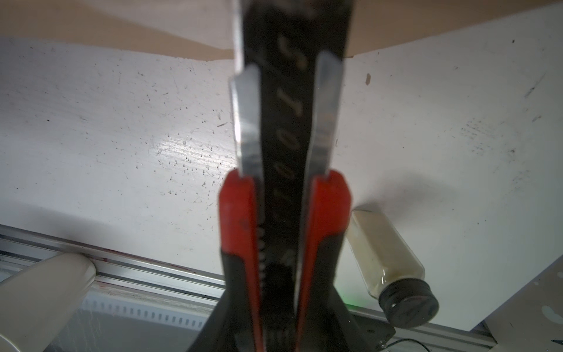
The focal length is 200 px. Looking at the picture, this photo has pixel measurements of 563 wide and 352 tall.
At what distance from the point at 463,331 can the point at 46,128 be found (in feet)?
2.248

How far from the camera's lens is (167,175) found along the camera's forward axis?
224 millimetres

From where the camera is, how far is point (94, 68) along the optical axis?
0.179 meters

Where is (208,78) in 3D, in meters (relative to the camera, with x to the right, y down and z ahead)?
(-0.067, -0.083, 0.184)

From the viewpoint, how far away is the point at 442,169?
8.90 inches

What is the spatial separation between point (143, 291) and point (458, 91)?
1.537 ft

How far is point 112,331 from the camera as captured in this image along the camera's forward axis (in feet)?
1.115

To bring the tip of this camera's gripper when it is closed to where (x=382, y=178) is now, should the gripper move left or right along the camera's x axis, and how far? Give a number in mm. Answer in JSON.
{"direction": "right", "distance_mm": 120}

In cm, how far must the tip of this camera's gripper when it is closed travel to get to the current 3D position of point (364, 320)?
34.1

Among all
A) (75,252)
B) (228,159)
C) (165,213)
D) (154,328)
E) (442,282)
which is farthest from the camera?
(154,328)

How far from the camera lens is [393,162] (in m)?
0.221

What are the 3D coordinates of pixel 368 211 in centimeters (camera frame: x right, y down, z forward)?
(10.9, 4.4, 24.5)

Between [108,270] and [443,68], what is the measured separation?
472mm

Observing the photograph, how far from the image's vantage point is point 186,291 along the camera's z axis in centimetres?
30.6

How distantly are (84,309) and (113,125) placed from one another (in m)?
0.309

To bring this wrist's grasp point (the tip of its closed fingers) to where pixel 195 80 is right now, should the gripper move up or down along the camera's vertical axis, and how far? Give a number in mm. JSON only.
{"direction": "up", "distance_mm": 131}

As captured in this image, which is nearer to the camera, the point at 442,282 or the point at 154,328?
the point at 442,282

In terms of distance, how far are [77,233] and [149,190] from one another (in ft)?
0.417

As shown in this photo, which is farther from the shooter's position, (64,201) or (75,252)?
(75,252)

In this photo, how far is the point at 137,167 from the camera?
220 millimetres

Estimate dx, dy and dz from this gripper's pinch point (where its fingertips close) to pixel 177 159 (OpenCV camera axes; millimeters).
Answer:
(-112, -64, 123)

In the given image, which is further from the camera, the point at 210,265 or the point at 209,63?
the point at 210,265

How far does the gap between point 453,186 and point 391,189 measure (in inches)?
2.91

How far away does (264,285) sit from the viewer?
0.206 ft

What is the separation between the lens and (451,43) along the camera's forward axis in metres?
0.176

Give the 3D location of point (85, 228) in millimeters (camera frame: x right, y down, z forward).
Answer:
(-252, 67, 254)

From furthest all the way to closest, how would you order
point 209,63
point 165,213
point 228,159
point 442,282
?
point 442,282 > point 165,213 > point 228,159 > point 209,63
